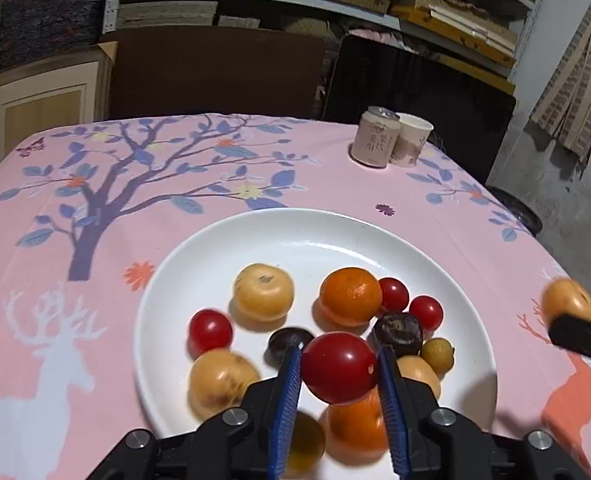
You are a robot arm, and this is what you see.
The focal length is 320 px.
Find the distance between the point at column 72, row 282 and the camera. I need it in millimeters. Approximately 231 mm.
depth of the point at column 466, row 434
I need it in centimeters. Approximately 6.0 cm.
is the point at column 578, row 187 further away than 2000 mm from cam No.
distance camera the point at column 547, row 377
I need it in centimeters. Approximately 22.9 cm.
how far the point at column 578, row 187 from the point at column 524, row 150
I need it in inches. Approximately 15.1 in.
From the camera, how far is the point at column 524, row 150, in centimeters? Approximately 136.6 cm.
